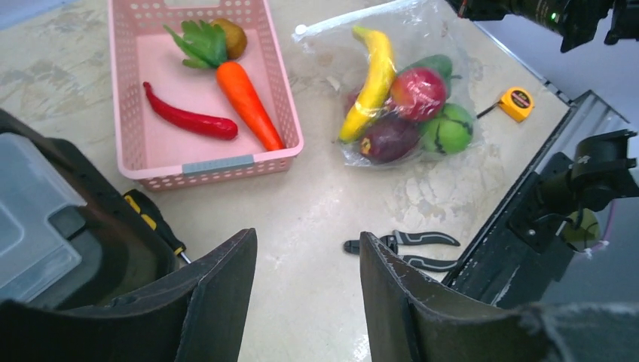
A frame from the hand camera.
How far off is the maroon fruit near (387, 137) from whoever took this picture? I need it in cm. No need to be exact. Tell me briefly.
=> 46 centimetres.
Which of the red chili and the green pepper has the smaller distance to the fingertips? Tell me briefly.
=> Looks like the red chili.
Still short of the yellow banana after the jaws advance 20 centimetres straight ahead?
=> yes
teleop check: sideways distance from claw to the yellow banana? I need it in cm. No need to be exact. Tell me briefly.
=> 7 centimetres right, roughly.
The gripper tips — how far from the pink basket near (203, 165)? I need it in cm. No need to be exact. Tell me briefly.
=> Something like 26 centimetres.
Give me the side offset to the green round fruit near (447, 130), measured from the fingertips. I need it in cm. No need to be exact. Tell me briefly.
=> 19 centimetres right, more or less.
